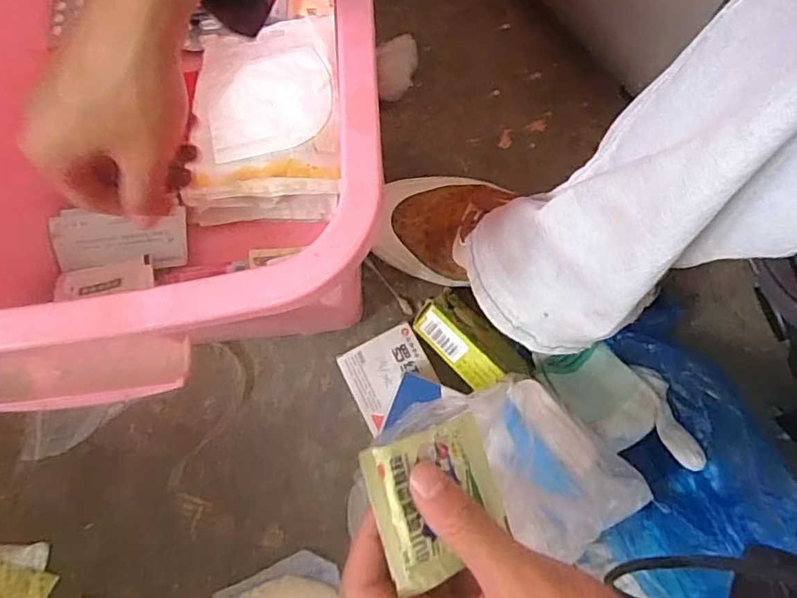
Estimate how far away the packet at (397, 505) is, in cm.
25.0
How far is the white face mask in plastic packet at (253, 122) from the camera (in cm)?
51.6
